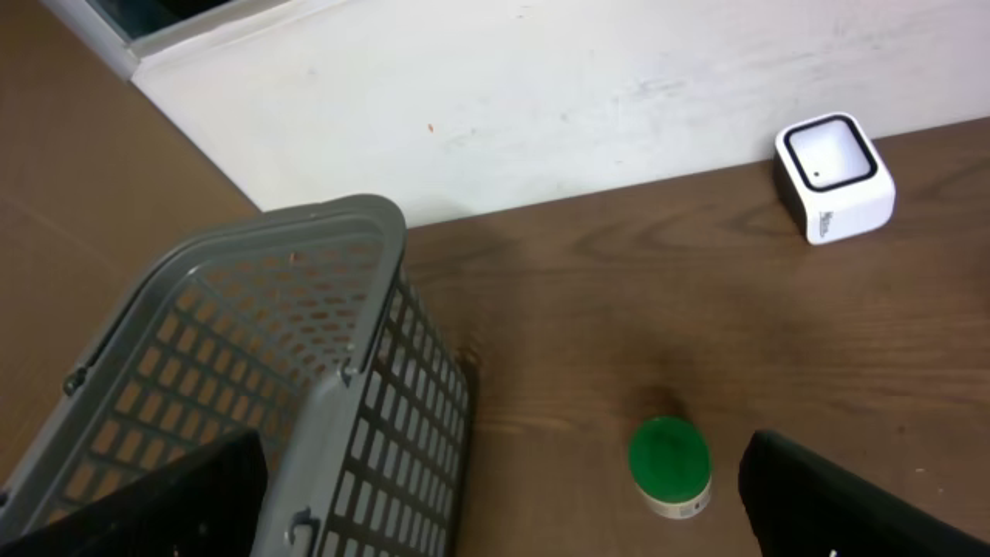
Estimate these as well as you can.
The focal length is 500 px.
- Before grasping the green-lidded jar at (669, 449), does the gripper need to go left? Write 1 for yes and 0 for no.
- 0
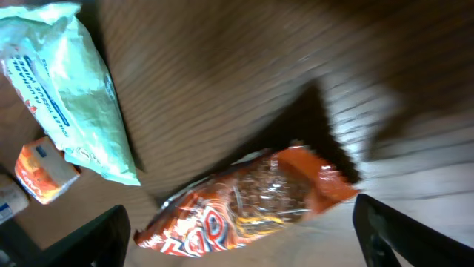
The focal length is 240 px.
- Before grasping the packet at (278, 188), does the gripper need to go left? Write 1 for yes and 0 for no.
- 0
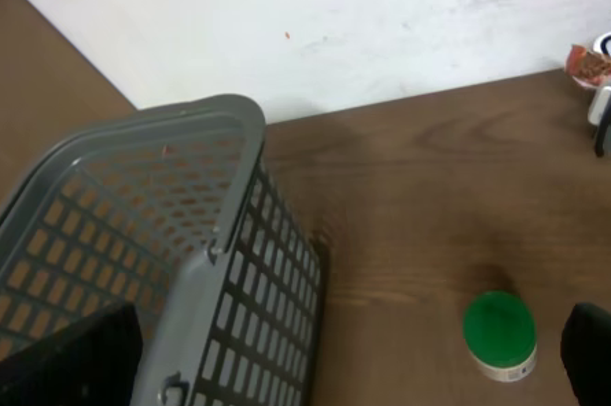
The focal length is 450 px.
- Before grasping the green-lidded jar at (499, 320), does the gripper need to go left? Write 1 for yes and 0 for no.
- 0
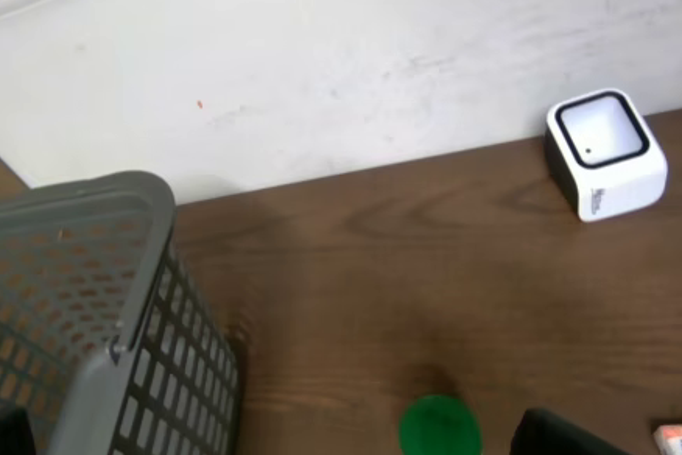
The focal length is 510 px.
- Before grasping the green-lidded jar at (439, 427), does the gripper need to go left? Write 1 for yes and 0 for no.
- 0
